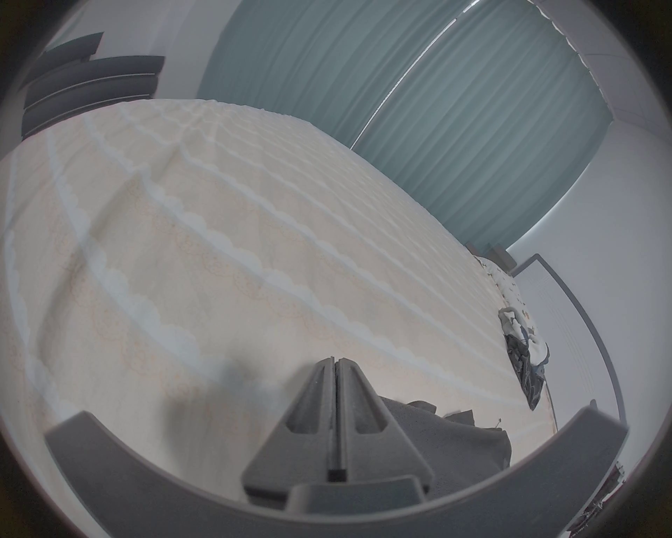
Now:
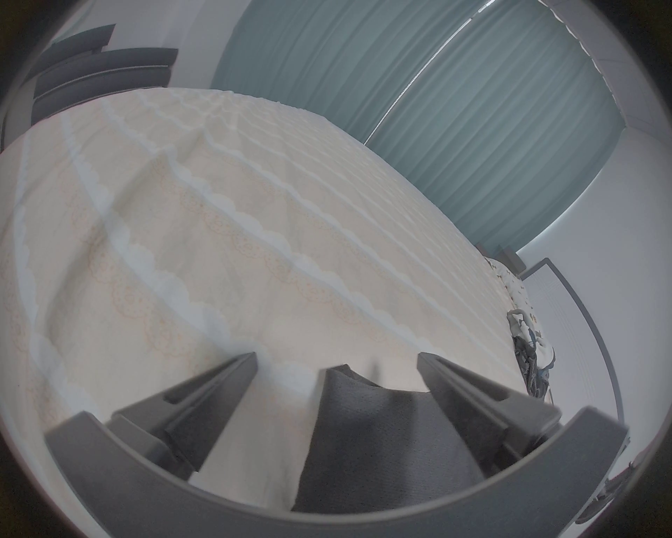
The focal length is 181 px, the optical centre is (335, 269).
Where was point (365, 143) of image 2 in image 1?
[352, 146]
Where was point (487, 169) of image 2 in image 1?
[474, 168]
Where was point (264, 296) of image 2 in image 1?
[231, 315]
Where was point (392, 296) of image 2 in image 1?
[369, 306]
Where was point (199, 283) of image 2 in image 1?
[169, 306]
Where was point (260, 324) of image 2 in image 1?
[227, 343]
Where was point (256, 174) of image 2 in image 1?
[229, 189]
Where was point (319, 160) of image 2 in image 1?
[299, 168]
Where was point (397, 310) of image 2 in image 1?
[374, 321]
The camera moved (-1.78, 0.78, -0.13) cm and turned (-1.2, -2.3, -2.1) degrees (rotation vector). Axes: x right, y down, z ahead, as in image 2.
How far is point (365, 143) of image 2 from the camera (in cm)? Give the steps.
Same point in image 1: (352, 146)
Lens distortion: too large to triangulate
Estimated depth ≈ 120.5 cm
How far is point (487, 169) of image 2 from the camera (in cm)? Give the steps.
Same point in image 1: (474, 168)
Lens distortion: too large to triangulate
Estimated depth ≈ 102.6 cm
